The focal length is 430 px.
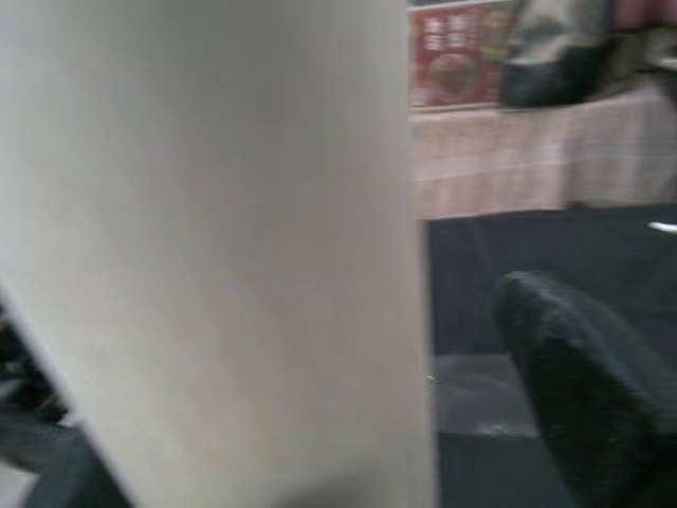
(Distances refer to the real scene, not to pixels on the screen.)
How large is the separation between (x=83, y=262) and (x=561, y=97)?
2.987 feet

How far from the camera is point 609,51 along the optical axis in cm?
78.6

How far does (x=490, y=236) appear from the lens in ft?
1.425

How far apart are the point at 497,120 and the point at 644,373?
2.772 ft

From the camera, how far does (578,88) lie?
0.789 m

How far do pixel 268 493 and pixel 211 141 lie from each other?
47 mm

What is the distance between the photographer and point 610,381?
0.060 meters

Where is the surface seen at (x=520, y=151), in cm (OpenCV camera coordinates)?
(35.6, -18.7, 83.3)

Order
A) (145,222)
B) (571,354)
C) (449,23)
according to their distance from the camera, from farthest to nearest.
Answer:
(449,23)
(571,354)
(145,222)

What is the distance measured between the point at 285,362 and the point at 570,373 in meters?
0.048

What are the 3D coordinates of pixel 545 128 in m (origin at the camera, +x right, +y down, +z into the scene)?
(0.392, -0.226, 0.809)

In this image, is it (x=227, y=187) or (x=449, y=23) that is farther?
(x=449, y=23)

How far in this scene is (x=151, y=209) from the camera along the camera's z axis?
0.042 metres

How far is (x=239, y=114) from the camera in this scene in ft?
0.133

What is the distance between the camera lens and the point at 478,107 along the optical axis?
81.4 cm

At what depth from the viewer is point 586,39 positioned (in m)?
0.765

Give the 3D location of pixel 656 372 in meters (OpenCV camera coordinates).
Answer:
(0.042, 0.017, 0.057)

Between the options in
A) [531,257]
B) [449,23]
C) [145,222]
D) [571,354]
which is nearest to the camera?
[145,222]

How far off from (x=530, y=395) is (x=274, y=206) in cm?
6.2

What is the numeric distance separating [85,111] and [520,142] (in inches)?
35.15

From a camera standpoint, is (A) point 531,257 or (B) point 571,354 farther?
(A) point 531,257

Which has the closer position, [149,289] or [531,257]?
[149,289]

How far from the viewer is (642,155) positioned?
2.623 feet
